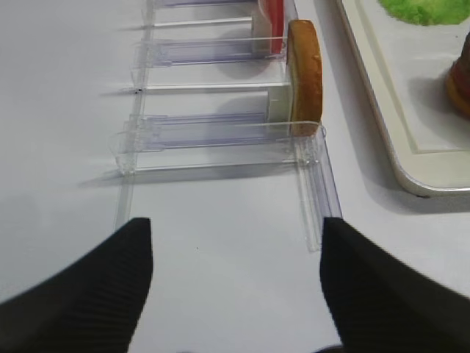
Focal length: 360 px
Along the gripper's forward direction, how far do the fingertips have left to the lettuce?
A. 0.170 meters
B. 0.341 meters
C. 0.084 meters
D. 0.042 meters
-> B
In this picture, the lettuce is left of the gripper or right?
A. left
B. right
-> B
